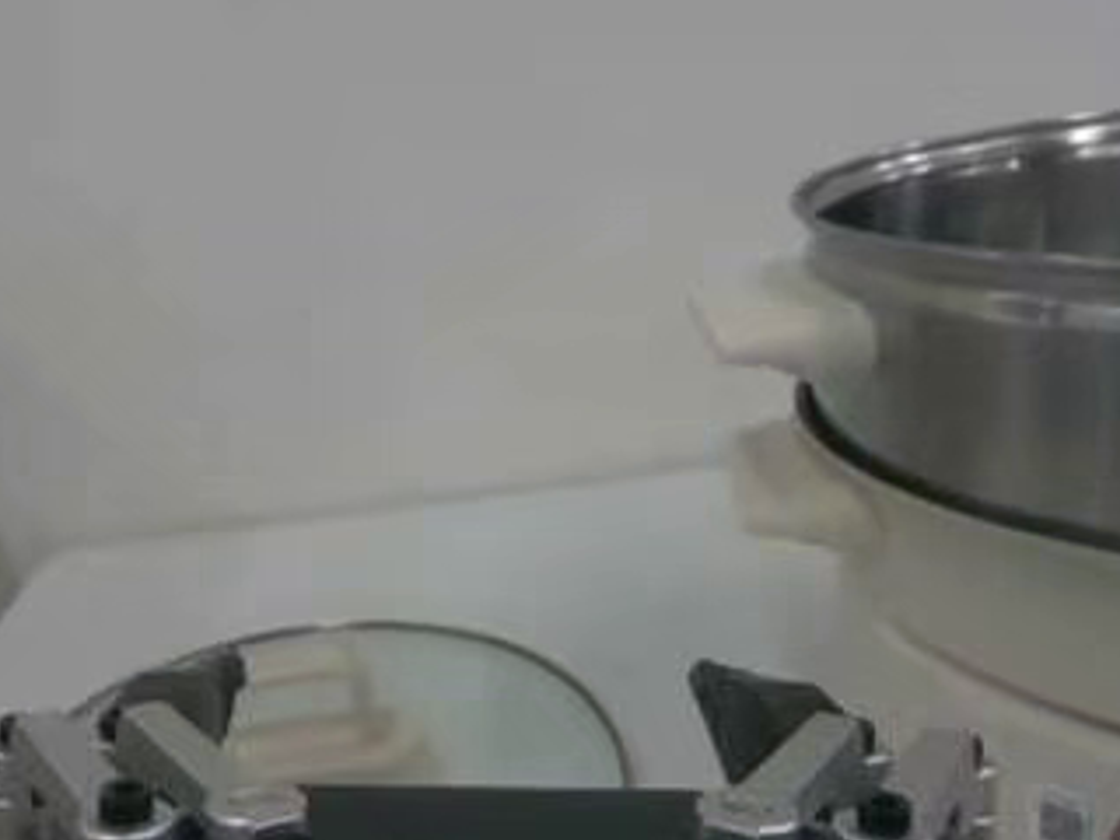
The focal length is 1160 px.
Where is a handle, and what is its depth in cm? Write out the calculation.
Location: (778, 323)
Opposite edges: (717, 360), (848, 301)
Size in the image = √((848 − 717)² + (360 − 301)²) = 144 px
Physical size ≈ 4.1 cm
Depth = focal length × physical size / size in the image = 1160 × 4.1 / 144 = 33.0 cm
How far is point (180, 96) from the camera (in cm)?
68.1
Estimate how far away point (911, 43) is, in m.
0.664
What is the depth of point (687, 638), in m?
0.557
